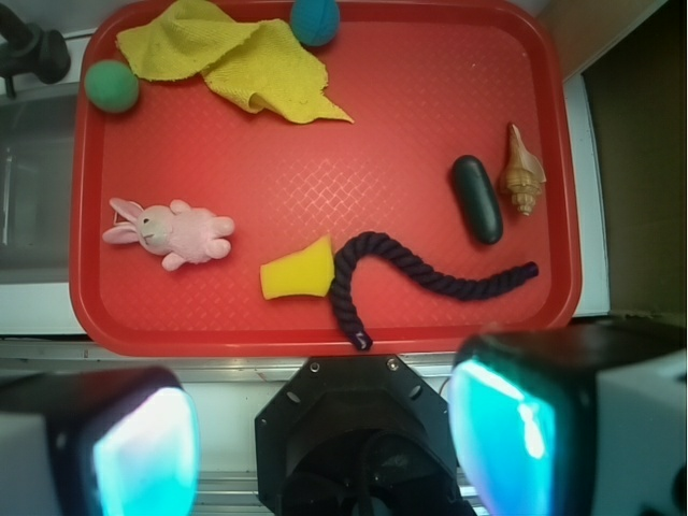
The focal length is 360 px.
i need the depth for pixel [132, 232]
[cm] Approx. 27.0cm.
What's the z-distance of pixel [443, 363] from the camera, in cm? Approx. 28.3cm.
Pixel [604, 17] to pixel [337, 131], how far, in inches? Approx. 9.7in.
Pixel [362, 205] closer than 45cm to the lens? Yes.
